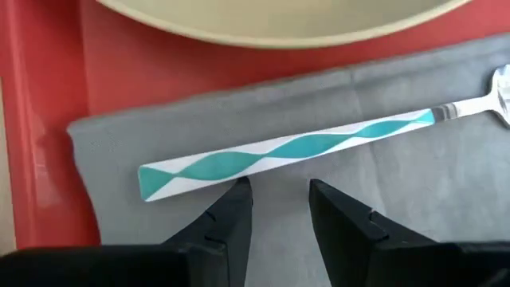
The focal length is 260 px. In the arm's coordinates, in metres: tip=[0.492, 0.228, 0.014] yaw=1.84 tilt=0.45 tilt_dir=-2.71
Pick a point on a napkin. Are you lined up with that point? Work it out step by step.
Napkin: pixel (398, 208)
Spot straight below the gripper: (283, 188)
Gap right in the image ≈ 0.050 m
Gap up in the image ≈ -0.010 m
Image right, in the arm's axes = (cos(yaw), sin(yaw)) = (cos(1.84), sin(1.84)) = (-0.266, 0.964)
Image up, in the arm's axes = (-sin(yaw), cos(yaw)) = (-0.964, -0.266)
Move = gap right * image right + gap up * image up = 0.050 * (-0.266, 0.964) + (-0.010) * (-0.964, -0.266) = (-0.004, 0.051) m
New position = tip + move = (0.492, 0.228) + (-0.004, 0.051) = (0.488, 0.279) m
Length of the move = sqrt((-0.004)^2 + 0.051^2) = 0.051 m
Lined up (within 0.02 m)? 0.051 >= 0.02, so no
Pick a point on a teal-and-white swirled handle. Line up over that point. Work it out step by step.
Teal-and-white swirled handle: pixel (278, 155)
Spot straight below the gripper: (283, 188)
Gap right in the image ≈ -0.003 m
Gap up in the image ≈ 0.013 m
Image right, in the arm's axes = (cos(yaw), sin(yaw)) = (cos(1.84), sin(1.84)) = (-0.266, 0.964)
Image up, in the arm's axes = (-sin(yaw), cos(yaw)) = (-0.964, -0.266)
Move = gap right * image right + gap up * image up = -0.003 * (-0.266, 0.964) + 0.013 * (-0.964, -0.266) = (-0.012, -0.006) m
New position = tip + move = (0.492, 0.228) + (-0.012, -0.006) = (0.480, 0.222) m
Length of the move = sqrt((-0.012)^2 + (-0.006)^2) = 0.013 m
Lined up before the move (within 0.02 m)? 0.013 < 0.02, so yes
